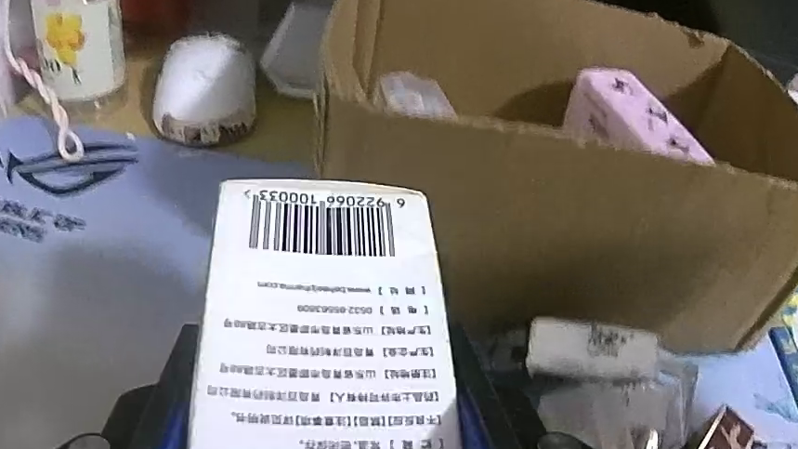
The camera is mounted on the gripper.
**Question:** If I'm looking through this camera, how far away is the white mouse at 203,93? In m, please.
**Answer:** Around 0.323 metres.

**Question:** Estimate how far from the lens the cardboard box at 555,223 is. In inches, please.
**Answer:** 7.0 inches or so.

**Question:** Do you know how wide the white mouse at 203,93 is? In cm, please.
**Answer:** Around 6.0 centimetres, I'd say.

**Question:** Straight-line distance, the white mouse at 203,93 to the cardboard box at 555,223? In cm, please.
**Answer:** It's about 21.6 centimetres.

